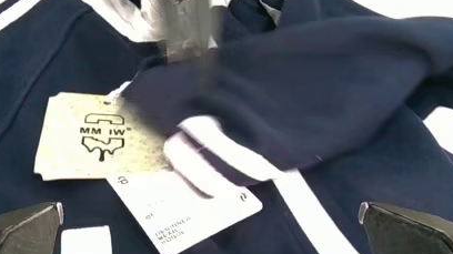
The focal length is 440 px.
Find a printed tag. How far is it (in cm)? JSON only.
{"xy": [91, 139], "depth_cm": 24.0}
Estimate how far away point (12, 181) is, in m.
0.23
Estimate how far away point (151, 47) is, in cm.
29.6
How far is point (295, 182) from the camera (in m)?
0.22
